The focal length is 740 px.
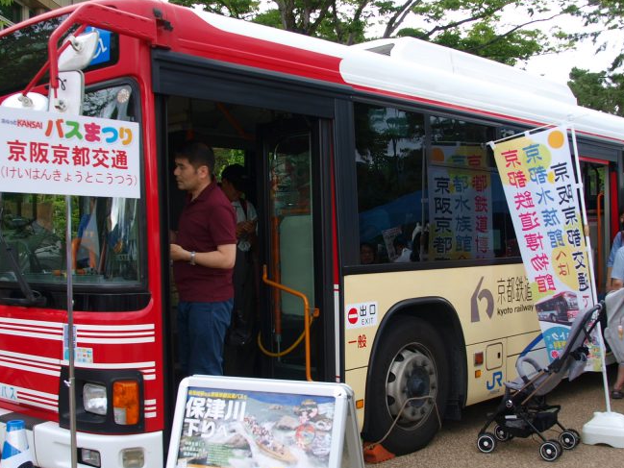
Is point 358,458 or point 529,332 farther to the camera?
point 529,332

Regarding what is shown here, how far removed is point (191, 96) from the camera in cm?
410

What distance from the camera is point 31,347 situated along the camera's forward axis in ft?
13.6

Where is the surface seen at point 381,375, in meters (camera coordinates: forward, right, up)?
(5.12, 0.48, -0.98)

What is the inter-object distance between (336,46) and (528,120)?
2.36 meters

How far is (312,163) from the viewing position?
196 inches

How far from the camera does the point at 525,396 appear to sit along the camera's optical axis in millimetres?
5461

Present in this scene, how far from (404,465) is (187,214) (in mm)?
2332

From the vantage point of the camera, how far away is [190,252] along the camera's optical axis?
4526 millimetres

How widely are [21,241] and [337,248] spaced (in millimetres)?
1928

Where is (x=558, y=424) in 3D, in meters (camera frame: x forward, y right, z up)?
(5.43, 1.84, -1.42)

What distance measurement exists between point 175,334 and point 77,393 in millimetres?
1174

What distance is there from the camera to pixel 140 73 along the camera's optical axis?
155 inches

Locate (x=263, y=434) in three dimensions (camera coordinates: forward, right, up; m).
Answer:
(2.74, -0.18, -0.75)

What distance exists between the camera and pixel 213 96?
4.22 metres

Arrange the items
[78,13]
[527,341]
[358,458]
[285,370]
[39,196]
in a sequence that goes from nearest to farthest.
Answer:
[358,458], [78,13], [39,196], [285,370], [527,341]

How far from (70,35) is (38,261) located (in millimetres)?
1288

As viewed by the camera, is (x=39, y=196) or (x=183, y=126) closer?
(x=39, y=196)

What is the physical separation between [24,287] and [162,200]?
3.02 feet

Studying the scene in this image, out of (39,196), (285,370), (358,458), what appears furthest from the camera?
(285,370)

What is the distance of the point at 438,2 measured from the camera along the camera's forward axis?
14.7 m

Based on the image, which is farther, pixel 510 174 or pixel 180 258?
pixel 510 174

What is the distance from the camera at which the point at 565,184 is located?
224 inches
